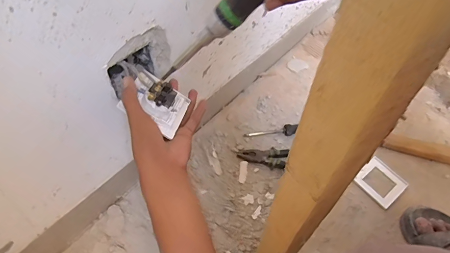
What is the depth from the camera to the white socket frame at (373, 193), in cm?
66.5
